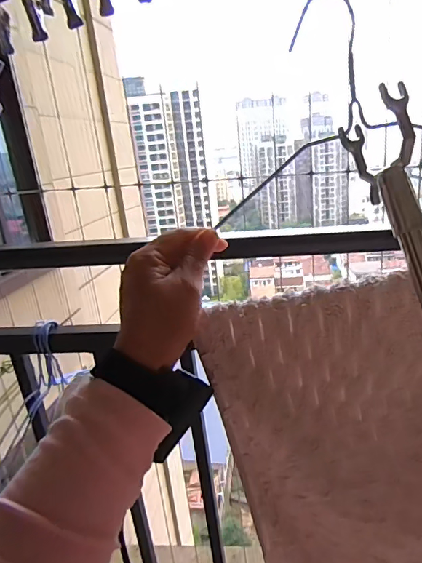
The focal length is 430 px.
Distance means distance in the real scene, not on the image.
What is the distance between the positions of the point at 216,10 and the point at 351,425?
1.767 ft

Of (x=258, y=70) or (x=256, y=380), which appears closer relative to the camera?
(x=256, y=380)

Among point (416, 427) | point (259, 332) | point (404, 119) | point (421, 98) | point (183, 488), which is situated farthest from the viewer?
point (183, 488)

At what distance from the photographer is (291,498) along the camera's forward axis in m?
0.389

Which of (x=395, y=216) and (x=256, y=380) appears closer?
(x=395, y=216)

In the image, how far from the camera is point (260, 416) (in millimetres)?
364

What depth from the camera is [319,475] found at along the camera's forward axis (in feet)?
1.254

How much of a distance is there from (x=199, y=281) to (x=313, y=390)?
0.498 feet

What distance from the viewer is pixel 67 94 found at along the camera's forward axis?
2.128 ft

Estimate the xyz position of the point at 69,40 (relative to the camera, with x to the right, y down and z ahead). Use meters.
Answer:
(-0.187, -0.324, 0.620)

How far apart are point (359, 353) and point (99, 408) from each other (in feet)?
0.712

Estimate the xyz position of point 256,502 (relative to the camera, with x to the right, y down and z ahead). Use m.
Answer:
(0.043, 0.205, 0.390)

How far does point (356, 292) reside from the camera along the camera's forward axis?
13.53 inches

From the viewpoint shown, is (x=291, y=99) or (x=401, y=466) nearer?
(x=401, y=466)

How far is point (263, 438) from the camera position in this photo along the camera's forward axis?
370mm

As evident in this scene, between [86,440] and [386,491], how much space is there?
0.297 m

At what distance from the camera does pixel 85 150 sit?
2.202ft

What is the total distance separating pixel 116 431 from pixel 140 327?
2.76 inches

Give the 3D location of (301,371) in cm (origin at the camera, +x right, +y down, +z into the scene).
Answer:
(8.0, 7.9, 37.1)

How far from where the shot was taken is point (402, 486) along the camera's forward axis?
40.2 cm

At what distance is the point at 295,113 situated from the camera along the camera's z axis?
604mm

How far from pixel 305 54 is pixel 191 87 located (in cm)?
16.0

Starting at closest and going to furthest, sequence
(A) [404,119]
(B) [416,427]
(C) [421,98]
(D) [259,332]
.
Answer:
(A) [404,119], (D) [259,332], (B) [416,427], (C) [421,98]
